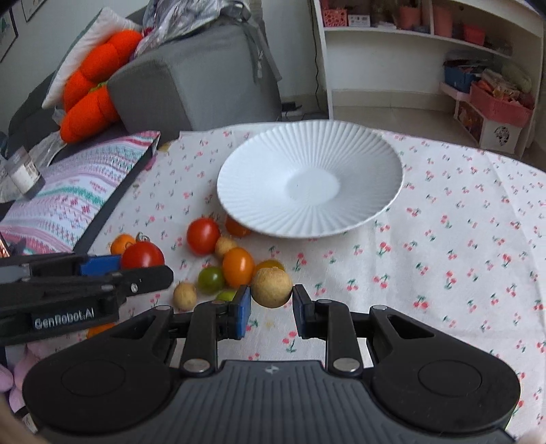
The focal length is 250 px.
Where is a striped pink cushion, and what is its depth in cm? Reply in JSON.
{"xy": [67, 202], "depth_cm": 32.5}
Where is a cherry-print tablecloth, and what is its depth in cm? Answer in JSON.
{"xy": [443, 246], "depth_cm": 22.3}
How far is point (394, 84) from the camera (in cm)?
104.3
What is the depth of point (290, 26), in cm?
87.9
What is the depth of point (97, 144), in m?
0.479
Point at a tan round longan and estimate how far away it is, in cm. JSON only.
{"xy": [272, 287], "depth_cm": 13.6}
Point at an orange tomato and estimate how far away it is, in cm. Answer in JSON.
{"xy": [237, 267], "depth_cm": 23.0}
